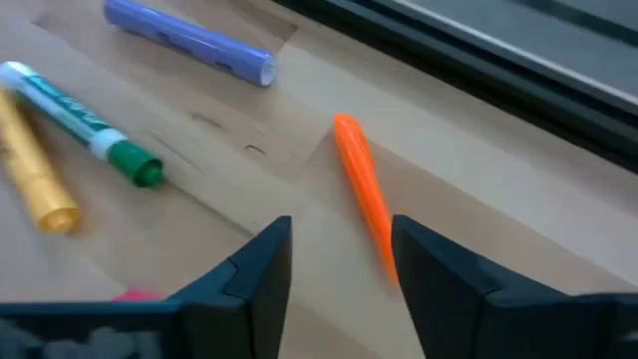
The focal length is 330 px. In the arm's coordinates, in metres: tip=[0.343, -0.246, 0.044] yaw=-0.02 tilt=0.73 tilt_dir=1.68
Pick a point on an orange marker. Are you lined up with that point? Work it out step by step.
Orange marker: pixel (361, 194)
Going straight down, the gripper lands at: (351, 253)
Offset right in the image ≈ 0.005 m
Offset up in the image ≈ 0.028 m
Image right, in the arm's axes = (cos(yaw), sin(yaw)) = (cos(-0.02), sin(-0.02)) = (1.000, -0.020)
Image up, in the arm's axes = (-sin(yaw), cos(yaw)) = (0.020, 1.000)
Move = offset right * image right + offset up * image up = 0.005 * (1.000, -0.020) + 0.028 * (0.020, 1.000) = (0.006, 0.028) m
New position = tip + move = (0.343, -0.246) + (0.006, 0.028) = (0.349, -0.218) m
Distance to move = sqrt(0.006^2 + 0.028^2) = 0.029 m
Lined up (within 0.02 m)? 0.029 >= 0.02, so no
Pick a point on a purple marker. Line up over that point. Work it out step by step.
Purple marker: pixel (189, 40)
Going straight down, the gripper lands at: (351, 253)
Offset right in the image ≈ -0.088 m
Offset up in the image ≈ 0.118 m
Image right, in the arm's axes = (cos(yaw), sin(yaw)) = (cos(-0.02), sin(-0.02)) = (1.000, -0.020)
Image up, in the arm's axes = (-sin(yaw), cos(yaw)) = (0.020, 1.000)
Move = offset right * image right + offset up * image up = -0.088 * (1.000, -0.020) + 0.118 * (0.020, 1.000) = (-0.086, 0.120) m
New position = tip + move = (0.343, -0.246) + (-0.086, 0.120) = (0.257, -0.126) m
Distance to move = sqrt((-0.086)^2 + 0.120^2) = 0.148 m
Lined up before the move (within 0.02 m)? 0.148 >= 0.02, so no
